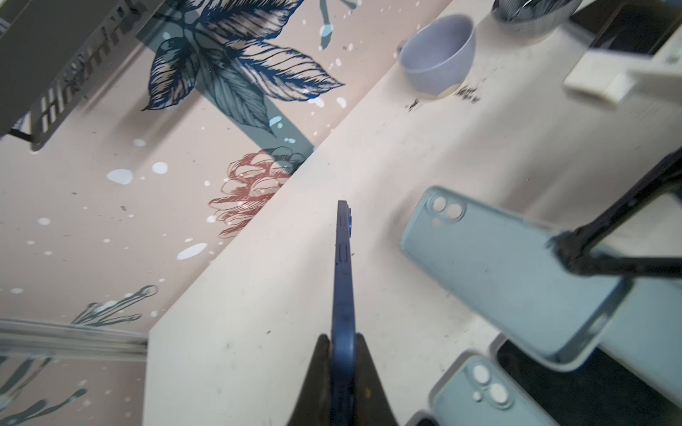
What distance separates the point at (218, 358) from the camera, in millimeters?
That's 431 mm.
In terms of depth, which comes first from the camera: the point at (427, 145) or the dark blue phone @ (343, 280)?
Pretty sure it's the dark blue phone @ (343, 280).
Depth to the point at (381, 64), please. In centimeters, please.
56 cm from the camera.
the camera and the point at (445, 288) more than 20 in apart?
No.
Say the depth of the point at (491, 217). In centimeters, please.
The camera is 20 cm from the point at (491, 217).
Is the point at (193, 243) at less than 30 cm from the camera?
No.
